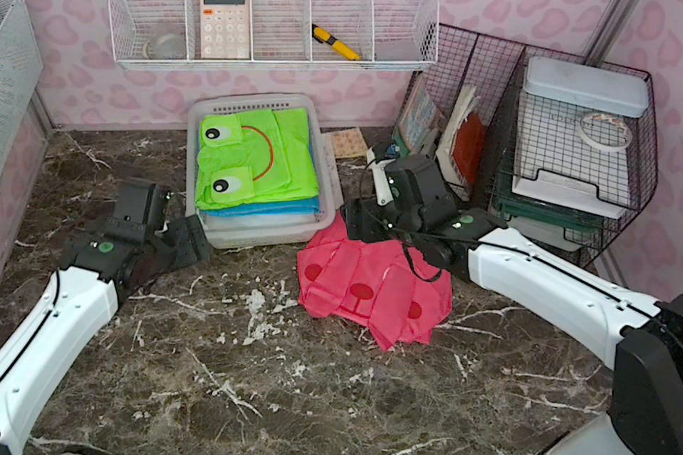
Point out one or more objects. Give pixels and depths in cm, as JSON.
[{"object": "tan patterned card", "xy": [346, 143], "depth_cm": 119.1}, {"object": "black wire rack", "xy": [564, 143], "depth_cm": 91.4}, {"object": "white calculator", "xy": [224, 29], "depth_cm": 95.9}, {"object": "white plastic lidded box", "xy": [566, 154], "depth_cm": 89.8}]
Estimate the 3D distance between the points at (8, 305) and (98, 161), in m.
0.351
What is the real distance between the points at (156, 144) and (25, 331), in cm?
74.8
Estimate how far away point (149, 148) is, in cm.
120.6
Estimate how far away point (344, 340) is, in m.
0.911
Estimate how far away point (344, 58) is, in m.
0.980
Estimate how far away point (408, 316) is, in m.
0.923
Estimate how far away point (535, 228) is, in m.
0.986
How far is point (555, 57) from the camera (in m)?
1.017
